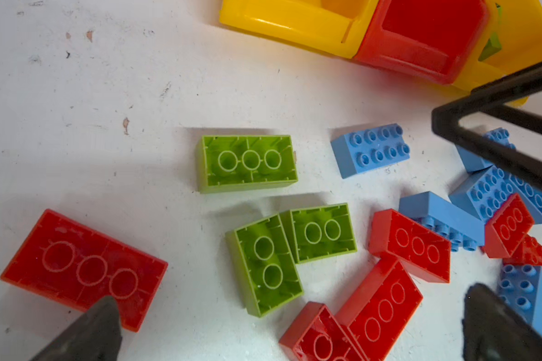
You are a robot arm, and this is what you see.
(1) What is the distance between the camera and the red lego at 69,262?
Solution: ~14.8 centimeters
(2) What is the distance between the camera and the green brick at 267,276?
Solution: ~19.0 centimeters
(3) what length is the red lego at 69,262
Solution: ~6.4 centimeters
